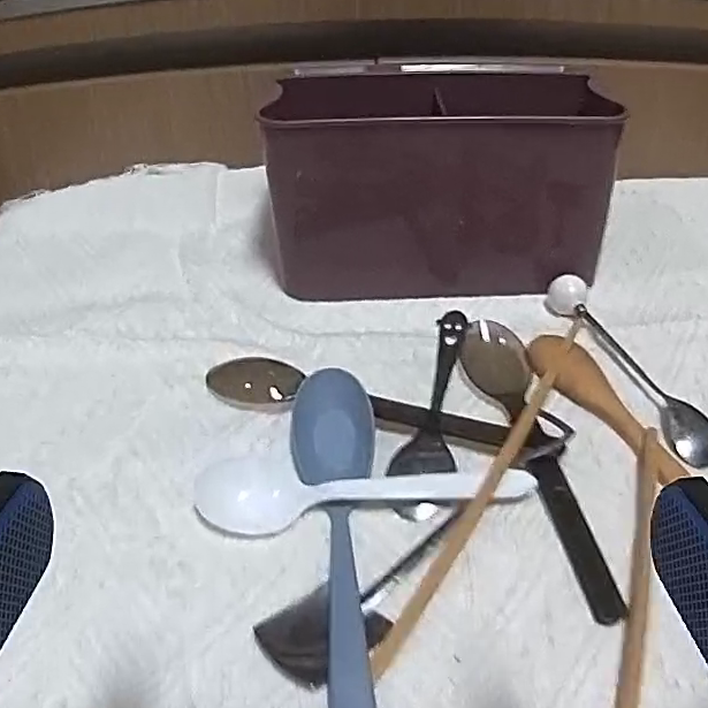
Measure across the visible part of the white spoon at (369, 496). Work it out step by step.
True size ≈ 10.7 cm
Endpoints: (193, 496), (471, 496)
Apparent size = 471 - 193 = 278 px
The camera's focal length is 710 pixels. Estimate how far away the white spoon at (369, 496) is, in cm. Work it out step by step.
Distance = focal length * true size / apparent size = 710 * 10.7 / 278 = 27.3 cm
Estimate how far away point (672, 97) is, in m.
0.456
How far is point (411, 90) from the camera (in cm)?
38.9
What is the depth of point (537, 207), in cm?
34.8
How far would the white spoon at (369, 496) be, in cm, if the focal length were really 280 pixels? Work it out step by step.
Distance = focal length * true size / apparent size = 280 * 10.7 / 278 = 10.8 cm
